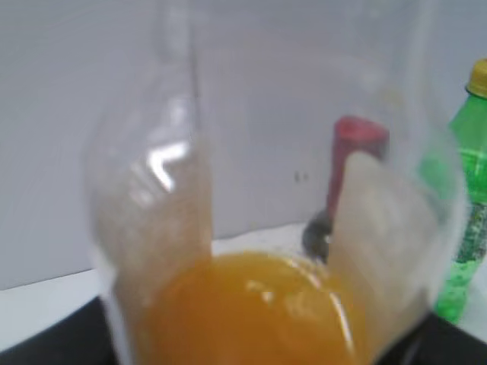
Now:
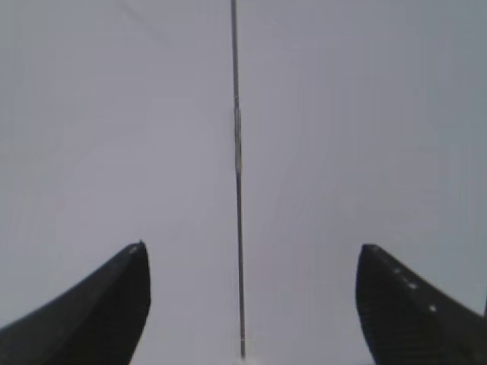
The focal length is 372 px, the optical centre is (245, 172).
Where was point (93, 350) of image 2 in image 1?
on the gripper
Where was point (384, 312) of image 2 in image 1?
on the gripper
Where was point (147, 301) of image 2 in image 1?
on the gripper
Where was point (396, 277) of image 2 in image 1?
on the gripper
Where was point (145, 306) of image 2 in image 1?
on the gripper
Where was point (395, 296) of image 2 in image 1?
on the gripper
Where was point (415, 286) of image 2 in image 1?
on the gripper
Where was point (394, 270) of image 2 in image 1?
on the gripper
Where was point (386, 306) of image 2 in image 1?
on the gripper
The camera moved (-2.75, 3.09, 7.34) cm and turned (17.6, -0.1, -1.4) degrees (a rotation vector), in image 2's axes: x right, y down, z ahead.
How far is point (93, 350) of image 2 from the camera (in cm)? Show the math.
In image 1: it moves with the camera, so can't triangulate
Estimated depth ~ 8.2 cm
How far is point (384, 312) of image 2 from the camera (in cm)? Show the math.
In image 1: it moves with the camera, so can't triangulate
Estimated depth ~ 9.8 cm
